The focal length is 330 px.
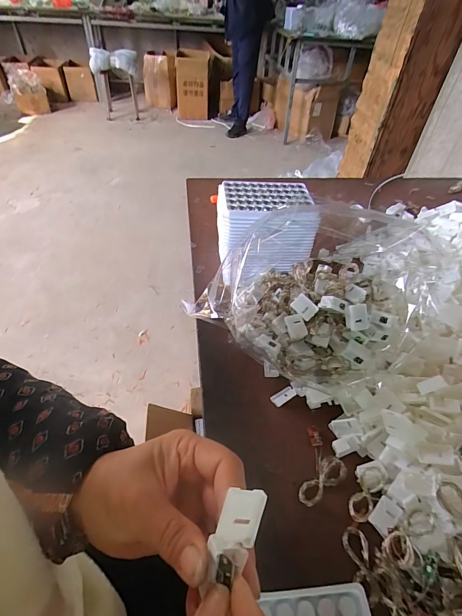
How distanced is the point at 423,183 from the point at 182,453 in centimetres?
90.2

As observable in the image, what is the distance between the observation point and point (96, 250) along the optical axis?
5.575ft

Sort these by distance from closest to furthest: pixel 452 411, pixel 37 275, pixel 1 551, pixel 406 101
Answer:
pixel 1 551 < pixel 452 411 < pixel 406 101 < pixel 37 275

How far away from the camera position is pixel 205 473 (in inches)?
7.96

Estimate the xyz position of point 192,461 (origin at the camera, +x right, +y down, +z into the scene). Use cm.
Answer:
(-2.4, 9.7, 20.7)

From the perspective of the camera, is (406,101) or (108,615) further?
(406,101)

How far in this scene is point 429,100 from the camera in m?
1.18

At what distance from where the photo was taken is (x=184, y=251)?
1.72m

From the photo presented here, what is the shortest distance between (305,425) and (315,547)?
108 millimetres

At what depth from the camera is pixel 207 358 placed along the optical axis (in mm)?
421

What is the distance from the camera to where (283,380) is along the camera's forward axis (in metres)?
0.39

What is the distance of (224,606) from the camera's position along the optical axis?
0.14 meters

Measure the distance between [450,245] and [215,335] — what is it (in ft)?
1.33

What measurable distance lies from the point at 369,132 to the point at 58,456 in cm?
147.4

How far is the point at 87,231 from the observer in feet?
5.74

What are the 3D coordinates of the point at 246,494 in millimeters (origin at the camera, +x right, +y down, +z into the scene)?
(7, 91, 159)

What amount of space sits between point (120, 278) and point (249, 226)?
1.30 meters

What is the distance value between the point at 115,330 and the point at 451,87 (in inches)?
58.06

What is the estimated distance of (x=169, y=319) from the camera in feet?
4.60

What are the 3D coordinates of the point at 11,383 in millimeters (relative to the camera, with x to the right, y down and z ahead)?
(-194, 66, 289)

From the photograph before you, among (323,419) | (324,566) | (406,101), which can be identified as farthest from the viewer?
(406,101)

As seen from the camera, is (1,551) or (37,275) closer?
(1,551)

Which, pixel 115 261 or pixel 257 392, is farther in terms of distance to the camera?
pixel 115 261
